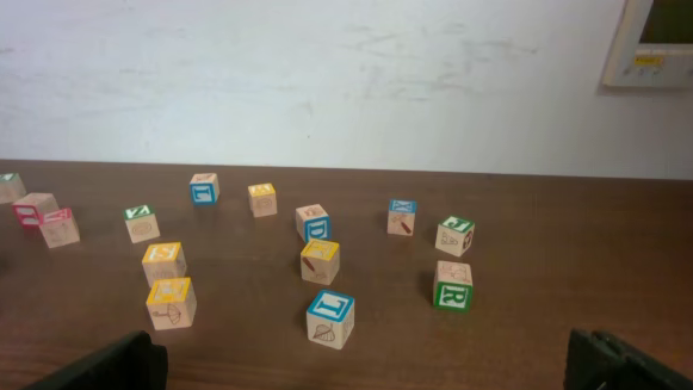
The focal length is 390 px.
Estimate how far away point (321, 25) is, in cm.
53.9
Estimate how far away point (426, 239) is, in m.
0.46
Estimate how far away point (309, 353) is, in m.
0.31
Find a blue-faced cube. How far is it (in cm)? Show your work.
Pixel: (203, 185)
Opposite edges: (204, 173), (204, 204)
Apparent size = 204 - 173 = 31 px
Physical size: about 4.2 cm
Distance = focal length * physical size / apparent size = 390 * 4.2 / 31 = 52.8 cm
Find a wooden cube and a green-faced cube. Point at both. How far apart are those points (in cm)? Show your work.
Wooden cube: at (172, 302), depth: about 31.5 cm
Green-faced cube: at (456, 228), depth: about 42.4 cm
Gap across the image: about 26.9 cm
Depth gap = 42.4 - 31.5 = 10.9 cm
Total distance = sqrt(gap across the image^2 + depth gap^2) = sqrt(26.9^2 + 10.9^2) = 29.0 cm
